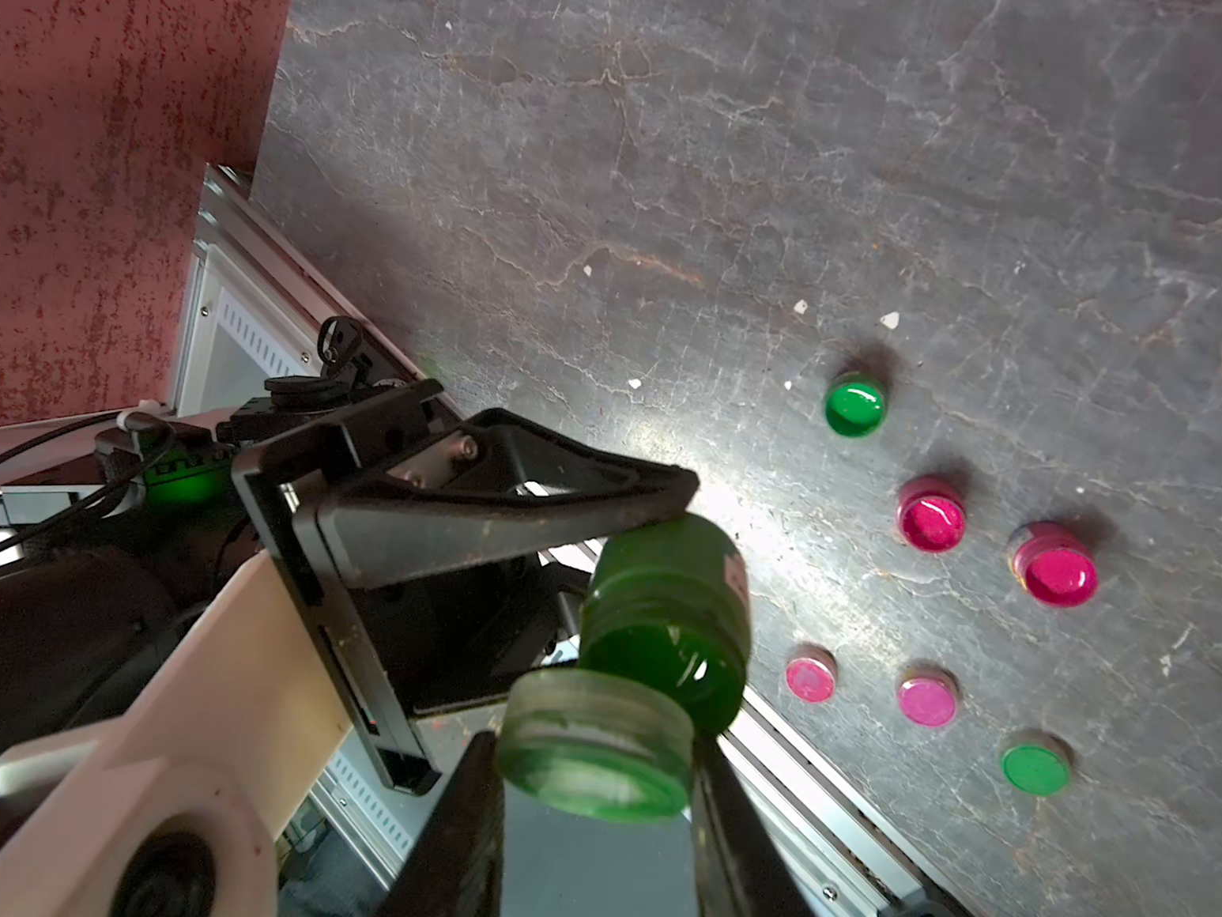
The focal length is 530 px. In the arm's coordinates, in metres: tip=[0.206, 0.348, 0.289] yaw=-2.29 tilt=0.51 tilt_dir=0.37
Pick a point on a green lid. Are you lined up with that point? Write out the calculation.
Green lid: at (588, 734)
Where the gripper would land: (601, 768)
Offset right in the picture ≈ 0.003 m
Offset up in the picture ≈ 0.015 m
Picture right, in the arm's axes = (cos(yaw), sin(yaw)) = (cos(-2.29), sin(-2.29)) = (-0.659, -0.752)
Picture up, in the arm's axes = (-sin(yaw), cos(yaw)) = (0.752, -0.659)
Move = offset right × picture right + offset up × picture up = 0.003 × (-0.659, -0.752) + 0.015 × (0.752, -0.659) = (0.009, -0.012) m
Goal = tip + move = (0.206, 0.348) + (0.009, -0.012) = (0.215, 0.336) m
Length of the move = √(0.009² + (-0.012)²) = 0.015 m
Lined up (within 0.02 m)? 0.015 < 0.02, so yes
